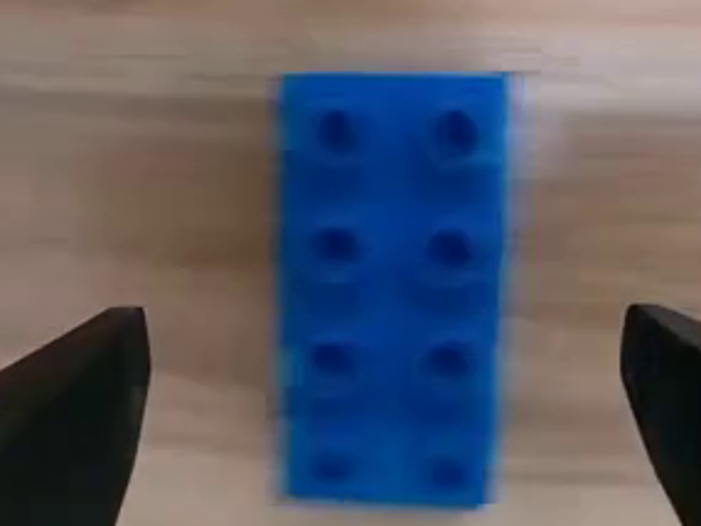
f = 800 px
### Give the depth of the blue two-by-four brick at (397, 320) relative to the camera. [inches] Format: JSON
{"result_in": 4.6}

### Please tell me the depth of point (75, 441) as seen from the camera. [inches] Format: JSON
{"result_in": 3.2}

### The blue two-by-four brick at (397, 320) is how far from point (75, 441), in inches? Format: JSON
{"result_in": 2.0}

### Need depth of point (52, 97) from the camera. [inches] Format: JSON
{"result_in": 5.3}

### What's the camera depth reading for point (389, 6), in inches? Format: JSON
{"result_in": 5.1}

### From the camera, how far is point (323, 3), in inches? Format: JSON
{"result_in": 5.1}

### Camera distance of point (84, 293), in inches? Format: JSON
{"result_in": 5.6}

